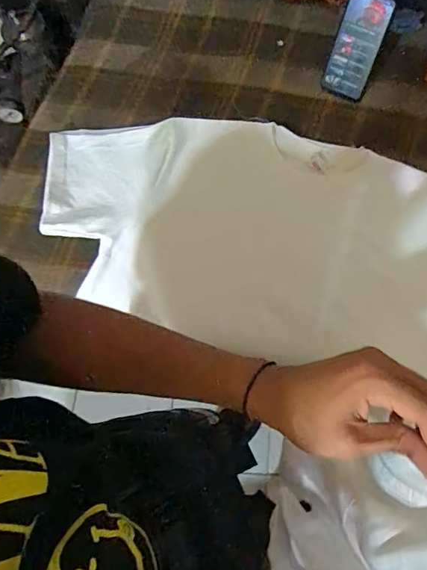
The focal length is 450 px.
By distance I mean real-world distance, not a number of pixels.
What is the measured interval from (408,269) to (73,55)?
0.734 m

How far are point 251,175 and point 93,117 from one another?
0.334 meters

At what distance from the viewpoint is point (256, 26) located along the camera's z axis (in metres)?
0.816

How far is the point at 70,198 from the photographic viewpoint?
30.55 inches

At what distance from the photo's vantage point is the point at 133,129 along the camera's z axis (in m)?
0.798

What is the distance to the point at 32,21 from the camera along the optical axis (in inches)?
42.28

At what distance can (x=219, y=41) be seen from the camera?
826mm

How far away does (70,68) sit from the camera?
894 mm

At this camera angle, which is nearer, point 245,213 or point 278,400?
point 278,400

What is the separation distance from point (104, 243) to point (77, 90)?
0.355m

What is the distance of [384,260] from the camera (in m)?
0.656

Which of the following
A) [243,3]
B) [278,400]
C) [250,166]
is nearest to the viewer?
[278,400]

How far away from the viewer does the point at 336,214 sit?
0.690 metres

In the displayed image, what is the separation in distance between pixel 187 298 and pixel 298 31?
539mm

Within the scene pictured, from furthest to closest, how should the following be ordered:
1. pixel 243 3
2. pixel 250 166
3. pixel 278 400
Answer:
pixel 243 3, pixel 250 166, pixel 278 400

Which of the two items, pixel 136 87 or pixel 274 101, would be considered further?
pixel 136 87

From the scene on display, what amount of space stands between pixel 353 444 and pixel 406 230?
434 mm

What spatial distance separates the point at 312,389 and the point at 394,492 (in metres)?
0.099

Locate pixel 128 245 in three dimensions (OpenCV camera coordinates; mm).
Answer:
(-117, -67, 733)

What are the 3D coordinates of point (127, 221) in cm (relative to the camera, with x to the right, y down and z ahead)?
(-12.0, -10.3, 72.9)

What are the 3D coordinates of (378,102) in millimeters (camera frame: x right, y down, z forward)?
(292, -322, 728)

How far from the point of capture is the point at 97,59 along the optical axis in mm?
882

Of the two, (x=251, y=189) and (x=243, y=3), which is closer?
(x=251, y=189)
